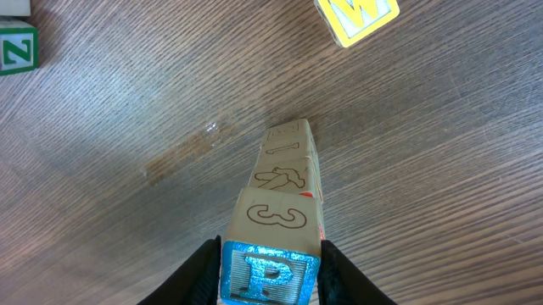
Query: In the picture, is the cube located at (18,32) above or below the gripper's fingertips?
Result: above
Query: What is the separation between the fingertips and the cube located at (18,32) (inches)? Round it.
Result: 8
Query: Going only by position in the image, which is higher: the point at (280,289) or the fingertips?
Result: the fingertips
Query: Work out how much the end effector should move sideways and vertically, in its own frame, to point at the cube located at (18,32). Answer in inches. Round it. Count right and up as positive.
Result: [-6, 3]
